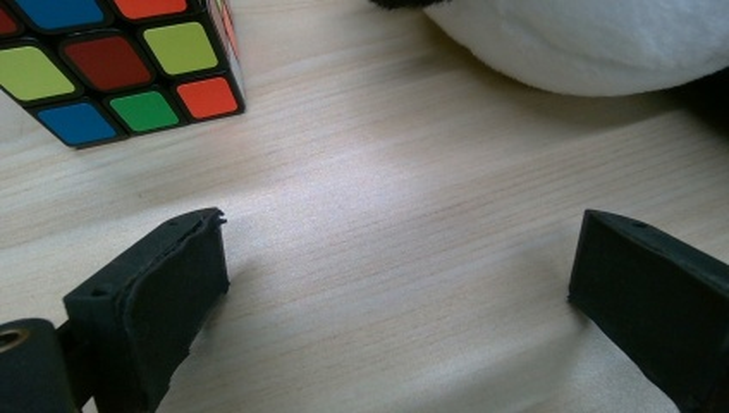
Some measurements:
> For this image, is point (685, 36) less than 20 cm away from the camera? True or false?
true
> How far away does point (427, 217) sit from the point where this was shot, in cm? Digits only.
10.7
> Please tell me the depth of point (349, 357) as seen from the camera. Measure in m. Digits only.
0.091
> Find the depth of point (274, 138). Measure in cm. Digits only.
12.0
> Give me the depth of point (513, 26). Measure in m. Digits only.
0.091
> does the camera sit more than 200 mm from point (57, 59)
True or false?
false
